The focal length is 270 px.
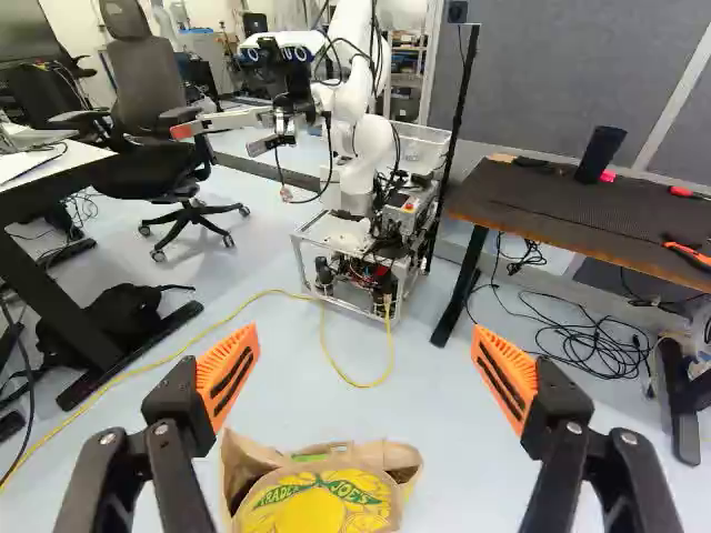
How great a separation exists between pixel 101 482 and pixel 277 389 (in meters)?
1.02

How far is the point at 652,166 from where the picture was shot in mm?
903

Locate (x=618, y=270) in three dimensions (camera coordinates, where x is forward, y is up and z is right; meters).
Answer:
(1.135, 0.033, 1.083)

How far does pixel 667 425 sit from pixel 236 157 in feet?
12.18

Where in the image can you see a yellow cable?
(223, 320)

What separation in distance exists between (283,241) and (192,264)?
0.54 metres

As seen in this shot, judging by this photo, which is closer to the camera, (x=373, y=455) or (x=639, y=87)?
(x=373, y=455)

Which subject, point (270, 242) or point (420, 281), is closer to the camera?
point (420, 281)

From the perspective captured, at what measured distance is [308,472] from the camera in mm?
599

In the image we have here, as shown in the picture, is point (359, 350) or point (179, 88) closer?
point (359, 350)

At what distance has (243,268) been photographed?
1531mm

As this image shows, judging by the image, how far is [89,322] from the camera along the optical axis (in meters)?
0.87

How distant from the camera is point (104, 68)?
13.462ft

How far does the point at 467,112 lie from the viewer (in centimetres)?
109.3

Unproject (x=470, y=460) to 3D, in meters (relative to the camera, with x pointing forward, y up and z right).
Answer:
(0.833, -0.573, 0.325)

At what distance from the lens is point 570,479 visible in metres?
0.09

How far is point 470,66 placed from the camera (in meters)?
0.81

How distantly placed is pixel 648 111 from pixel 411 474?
4.283 ft
